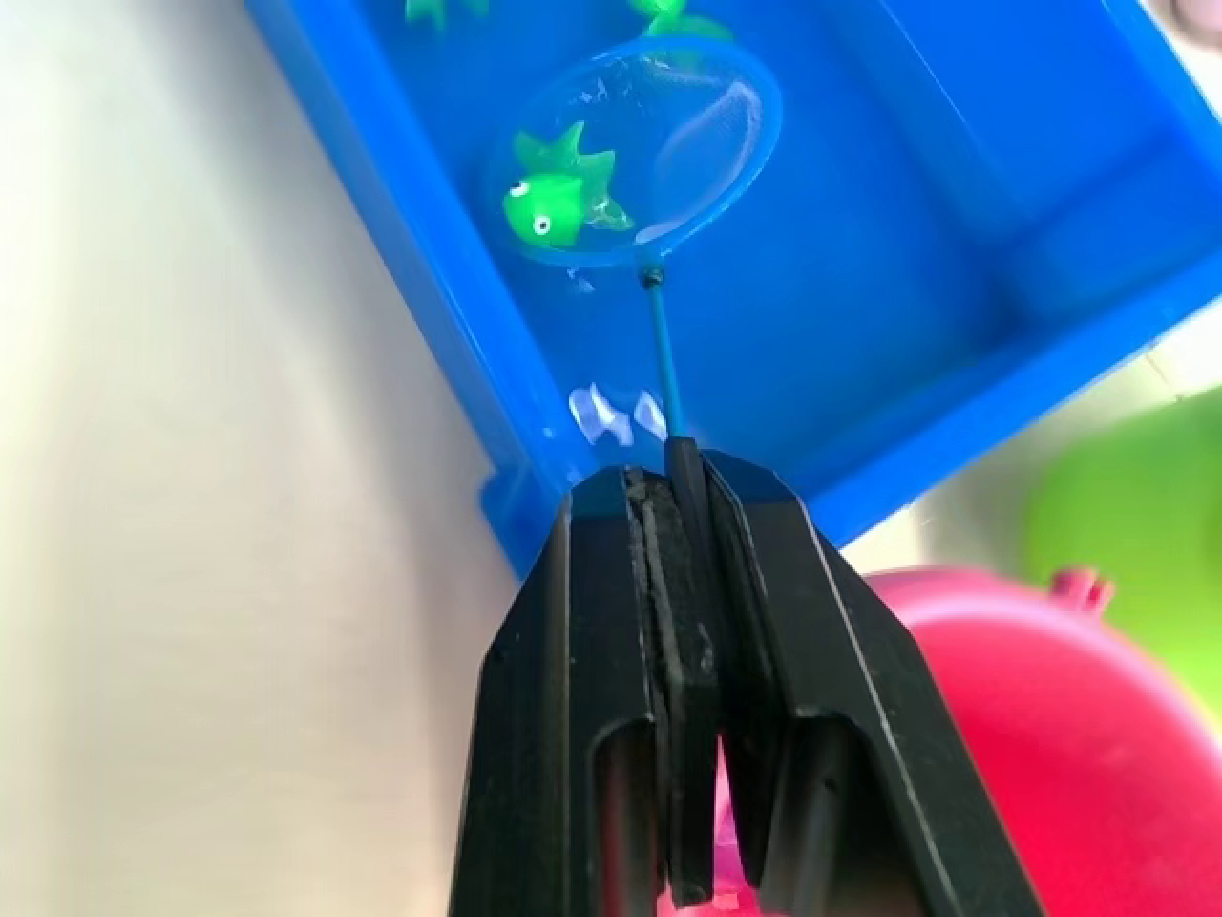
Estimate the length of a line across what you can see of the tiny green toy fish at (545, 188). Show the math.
True size ≈ 2.8 cm
Opposite edges: (503, 200), (613, 170)
Size in pixels = √((613 - 503)² + (200 - 170)²) = 114 px
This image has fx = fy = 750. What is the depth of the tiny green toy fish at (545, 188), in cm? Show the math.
Distance from the camera = focal length · true size / size in pixels = 750 · 2.8 / 114 = 18.4 cm
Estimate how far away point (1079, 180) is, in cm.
20.1
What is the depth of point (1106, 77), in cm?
18.7
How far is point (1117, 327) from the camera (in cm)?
17.1
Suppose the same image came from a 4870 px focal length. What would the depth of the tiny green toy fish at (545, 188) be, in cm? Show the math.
Distance from the camera = focal length · true size / size in pixels = 4870 · 2.8 / 114 = 119.6 cm
